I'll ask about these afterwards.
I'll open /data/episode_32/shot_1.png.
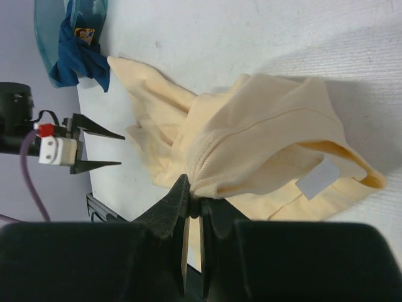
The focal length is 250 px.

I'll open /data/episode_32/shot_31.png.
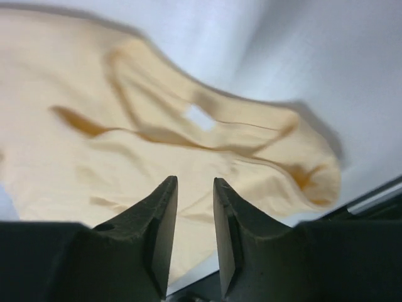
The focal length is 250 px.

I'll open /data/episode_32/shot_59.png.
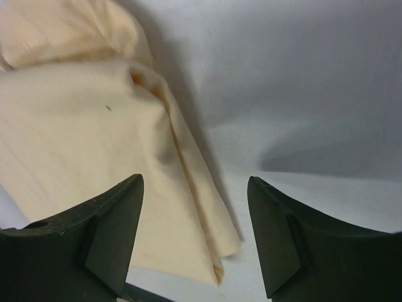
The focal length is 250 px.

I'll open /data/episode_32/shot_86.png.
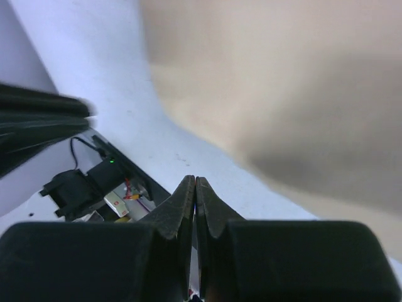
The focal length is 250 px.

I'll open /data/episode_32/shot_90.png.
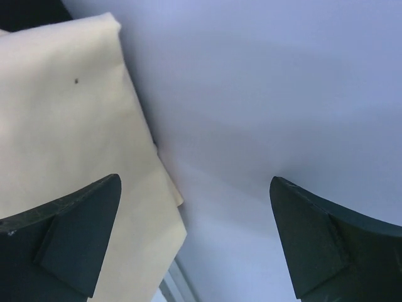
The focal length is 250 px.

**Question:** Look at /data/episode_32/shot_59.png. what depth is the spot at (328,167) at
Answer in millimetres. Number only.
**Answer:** 136

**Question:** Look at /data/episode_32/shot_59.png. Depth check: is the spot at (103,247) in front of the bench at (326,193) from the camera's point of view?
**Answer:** yes

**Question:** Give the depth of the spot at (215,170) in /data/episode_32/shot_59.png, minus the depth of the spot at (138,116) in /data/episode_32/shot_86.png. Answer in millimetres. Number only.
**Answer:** -158

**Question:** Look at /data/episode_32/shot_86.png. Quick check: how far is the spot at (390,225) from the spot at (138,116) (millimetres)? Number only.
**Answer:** 285

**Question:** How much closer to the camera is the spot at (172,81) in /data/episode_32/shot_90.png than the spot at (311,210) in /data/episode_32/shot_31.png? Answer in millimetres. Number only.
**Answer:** 83

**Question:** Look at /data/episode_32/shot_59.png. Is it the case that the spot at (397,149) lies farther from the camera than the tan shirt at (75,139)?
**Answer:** no

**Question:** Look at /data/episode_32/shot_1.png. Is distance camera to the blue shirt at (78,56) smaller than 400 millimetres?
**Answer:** no

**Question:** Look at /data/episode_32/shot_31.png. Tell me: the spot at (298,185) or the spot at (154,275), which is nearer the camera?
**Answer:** spot at (154,275)

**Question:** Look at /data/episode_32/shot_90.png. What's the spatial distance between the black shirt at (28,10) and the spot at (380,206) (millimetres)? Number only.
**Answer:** 249

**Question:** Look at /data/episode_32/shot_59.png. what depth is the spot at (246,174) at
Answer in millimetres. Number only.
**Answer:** 165

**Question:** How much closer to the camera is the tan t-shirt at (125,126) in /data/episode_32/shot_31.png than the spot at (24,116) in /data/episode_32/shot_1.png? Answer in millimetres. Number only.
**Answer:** 156

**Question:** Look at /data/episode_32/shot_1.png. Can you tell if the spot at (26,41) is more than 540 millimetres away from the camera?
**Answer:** yes

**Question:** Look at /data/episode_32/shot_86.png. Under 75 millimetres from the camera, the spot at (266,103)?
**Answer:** no

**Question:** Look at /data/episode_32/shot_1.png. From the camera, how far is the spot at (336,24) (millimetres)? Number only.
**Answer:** 243

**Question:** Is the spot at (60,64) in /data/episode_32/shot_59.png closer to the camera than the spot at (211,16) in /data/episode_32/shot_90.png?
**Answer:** no

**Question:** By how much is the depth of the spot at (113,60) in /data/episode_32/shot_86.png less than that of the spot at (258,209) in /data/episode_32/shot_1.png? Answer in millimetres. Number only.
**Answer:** 47

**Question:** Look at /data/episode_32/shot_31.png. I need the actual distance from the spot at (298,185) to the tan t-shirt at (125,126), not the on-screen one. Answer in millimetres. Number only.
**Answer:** 176

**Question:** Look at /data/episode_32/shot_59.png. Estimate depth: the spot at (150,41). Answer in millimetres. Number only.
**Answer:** 131

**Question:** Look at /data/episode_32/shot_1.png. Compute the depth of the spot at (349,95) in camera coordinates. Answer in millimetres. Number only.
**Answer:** 246

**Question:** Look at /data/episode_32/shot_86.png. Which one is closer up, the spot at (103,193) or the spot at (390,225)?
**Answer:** spot at (390,225)

